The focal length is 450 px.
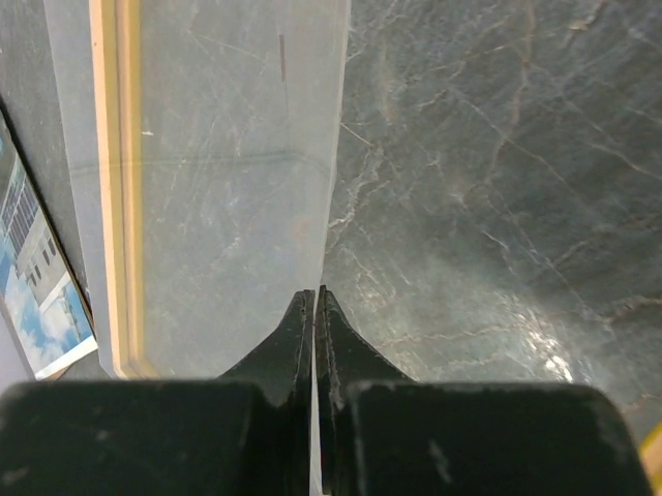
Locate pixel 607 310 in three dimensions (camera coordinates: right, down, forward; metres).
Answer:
(0.081, 0.018, 0.133)

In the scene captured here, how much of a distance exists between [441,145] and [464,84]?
2.1 centimetres

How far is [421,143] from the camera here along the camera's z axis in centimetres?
15.8

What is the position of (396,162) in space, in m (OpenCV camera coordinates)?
(0.024, -0.032, 0.166)

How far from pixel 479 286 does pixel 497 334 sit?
18 mm

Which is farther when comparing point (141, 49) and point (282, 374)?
point (141, 49)

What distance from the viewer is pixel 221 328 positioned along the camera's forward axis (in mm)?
283

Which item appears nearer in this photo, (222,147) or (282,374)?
(282,374)

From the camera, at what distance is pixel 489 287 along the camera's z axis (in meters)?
0.155

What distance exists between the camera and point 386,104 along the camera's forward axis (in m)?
0.163

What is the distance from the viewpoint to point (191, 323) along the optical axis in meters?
0.309

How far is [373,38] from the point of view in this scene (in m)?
0.159

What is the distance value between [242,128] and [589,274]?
0.162 m

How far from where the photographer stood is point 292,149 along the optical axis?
0.654ft

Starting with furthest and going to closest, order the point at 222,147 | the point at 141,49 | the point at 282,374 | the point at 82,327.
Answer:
the point at 82,327 > the point at 141,49 > the point at 222,147 > the point at 282,374

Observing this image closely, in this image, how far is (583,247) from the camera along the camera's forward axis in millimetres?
132

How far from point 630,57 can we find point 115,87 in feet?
0.859
